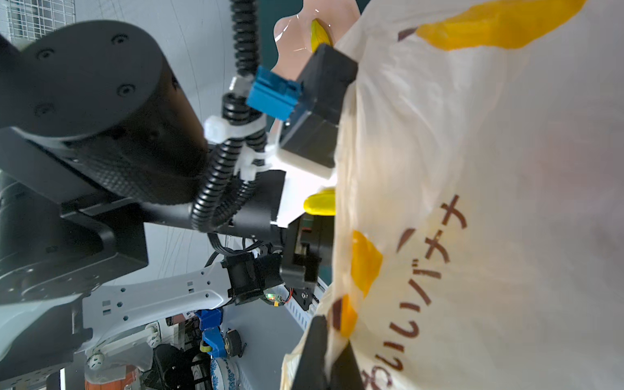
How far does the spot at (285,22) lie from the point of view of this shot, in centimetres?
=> Estimated at 45.6 centimetres.
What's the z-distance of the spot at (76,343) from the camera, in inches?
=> That's 13.1 inches.
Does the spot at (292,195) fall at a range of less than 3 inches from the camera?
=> no
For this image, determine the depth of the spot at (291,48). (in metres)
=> Close to 0.475 metres.
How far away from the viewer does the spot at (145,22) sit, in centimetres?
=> The spot at (145,22) sits about 58.0 centimetres away.
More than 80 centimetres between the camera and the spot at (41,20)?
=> no
